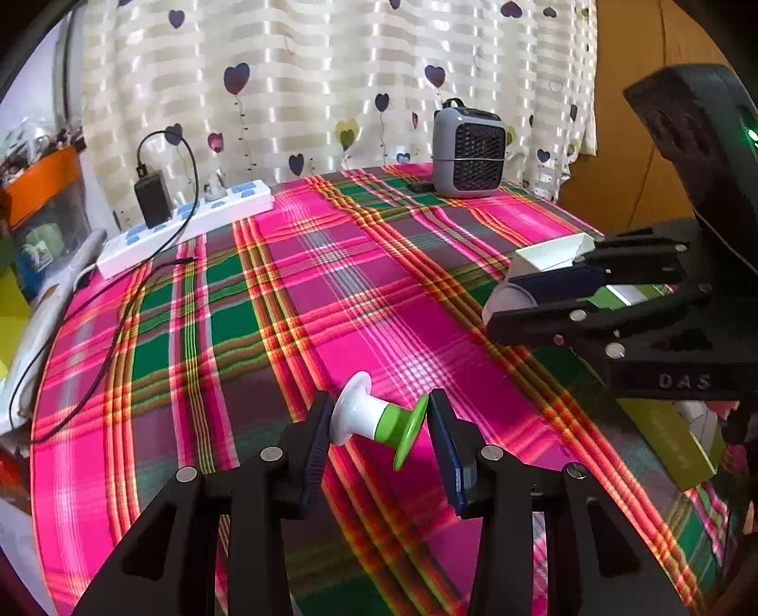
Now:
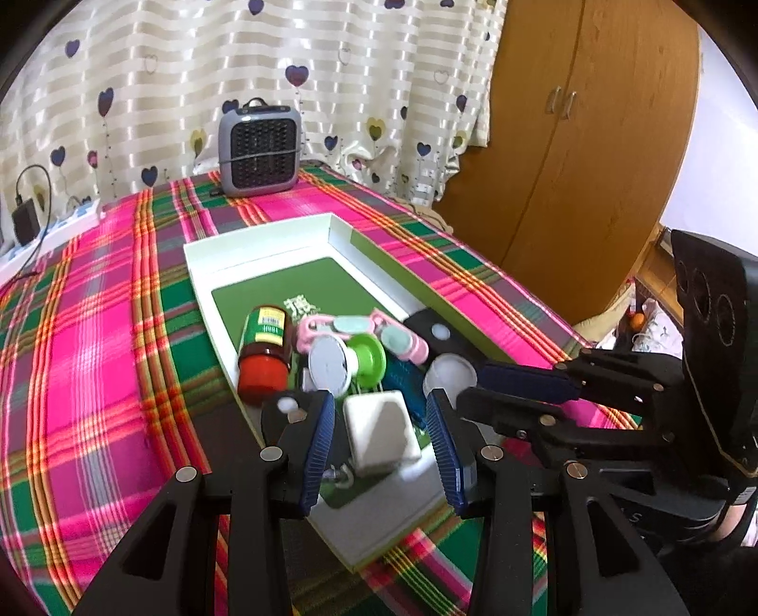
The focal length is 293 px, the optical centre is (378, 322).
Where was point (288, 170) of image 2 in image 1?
[498, 177]
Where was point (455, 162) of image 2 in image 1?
[567, 169]
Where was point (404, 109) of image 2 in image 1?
[531, 118]
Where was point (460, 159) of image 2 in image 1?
[571, 166]
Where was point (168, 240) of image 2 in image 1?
[419, 235]
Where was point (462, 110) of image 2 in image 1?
[574, 119]
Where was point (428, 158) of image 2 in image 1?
[547, 164]
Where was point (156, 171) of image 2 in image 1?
[302, 159]
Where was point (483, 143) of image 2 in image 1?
[592, 152]
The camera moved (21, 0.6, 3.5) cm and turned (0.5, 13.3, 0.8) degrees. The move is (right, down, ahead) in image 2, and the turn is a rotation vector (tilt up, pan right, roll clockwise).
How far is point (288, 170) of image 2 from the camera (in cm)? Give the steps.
Same point in image 1: (498, 177)
Lens distortion: too large to triangulate
Depth by eye ~ 36.3 cm
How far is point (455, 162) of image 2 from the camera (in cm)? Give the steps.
Same point in image 1: (567, 169)
Lens distortion: too large to triangulate
Depth by eye ~ 89.5 cm
